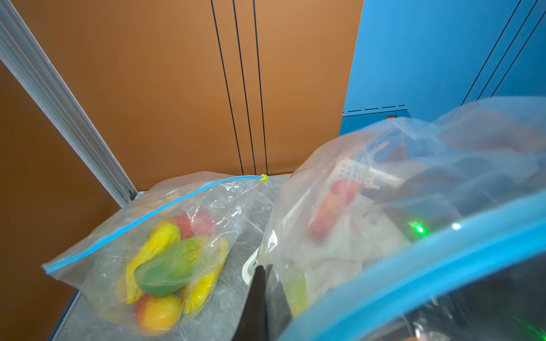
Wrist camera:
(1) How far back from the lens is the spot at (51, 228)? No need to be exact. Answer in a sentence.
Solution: Its depth is about 15 in.
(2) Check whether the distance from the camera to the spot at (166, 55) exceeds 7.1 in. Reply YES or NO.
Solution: YES.
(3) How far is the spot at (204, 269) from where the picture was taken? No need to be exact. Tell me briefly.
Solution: Close to 11 in.
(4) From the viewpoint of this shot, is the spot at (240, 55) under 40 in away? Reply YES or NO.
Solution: YES.
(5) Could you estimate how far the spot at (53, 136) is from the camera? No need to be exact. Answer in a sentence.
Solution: The depth is 15 in.
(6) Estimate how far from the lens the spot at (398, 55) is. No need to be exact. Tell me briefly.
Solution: 16 in, roughly.
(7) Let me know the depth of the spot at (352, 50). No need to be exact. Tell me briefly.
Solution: Approximately 16 in.
